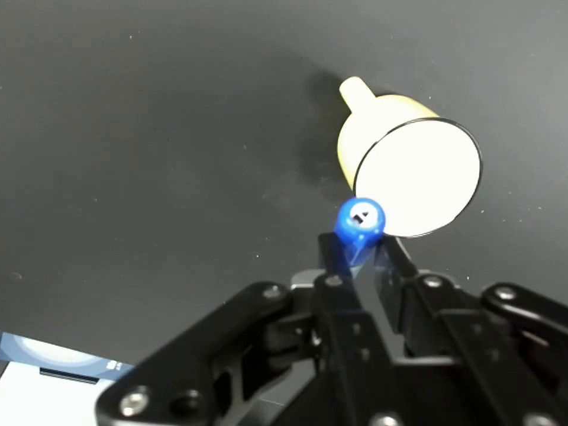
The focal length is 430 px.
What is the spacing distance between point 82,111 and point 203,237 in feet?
0.505

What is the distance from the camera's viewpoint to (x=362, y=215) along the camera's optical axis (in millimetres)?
153

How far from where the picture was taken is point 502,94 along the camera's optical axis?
38.2cm

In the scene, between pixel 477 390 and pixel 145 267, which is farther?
pixel 145 267

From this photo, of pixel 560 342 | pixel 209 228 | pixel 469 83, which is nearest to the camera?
pixel 560 342

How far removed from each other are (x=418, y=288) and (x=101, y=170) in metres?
0.329

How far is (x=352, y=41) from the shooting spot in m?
0.348

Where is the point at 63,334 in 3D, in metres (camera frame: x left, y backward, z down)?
(0.240, -0.471, 0.132)

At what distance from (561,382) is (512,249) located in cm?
40.2

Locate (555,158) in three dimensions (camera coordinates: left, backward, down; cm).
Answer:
(-26.1, -41.9, -5.2)

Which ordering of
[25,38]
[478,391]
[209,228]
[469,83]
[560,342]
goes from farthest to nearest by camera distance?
[209,228] > [469,83] > [25,38] > [560,342] > [478,391]

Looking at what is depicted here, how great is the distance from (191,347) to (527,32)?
1.261ft

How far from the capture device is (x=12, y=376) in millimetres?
828

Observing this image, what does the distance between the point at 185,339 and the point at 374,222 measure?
0.262 ft

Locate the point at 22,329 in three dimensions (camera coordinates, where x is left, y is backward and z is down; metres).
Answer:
(0.279, -0.463, 0.125)

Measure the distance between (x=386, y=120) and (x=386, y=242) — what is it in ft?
0.566

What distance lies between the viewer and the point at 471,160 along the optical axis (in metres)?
0.308

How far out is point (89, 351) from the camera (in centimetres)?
48.7

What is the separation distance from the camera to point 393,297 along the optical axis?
0.473 ft

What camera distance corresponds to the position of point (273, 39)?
0.341 m

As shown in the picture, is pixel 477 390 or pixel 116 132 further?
pixel 116 132

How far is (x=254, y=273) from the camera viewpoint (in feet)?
1.483

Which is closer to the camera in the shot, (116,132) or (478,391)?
(478,391)
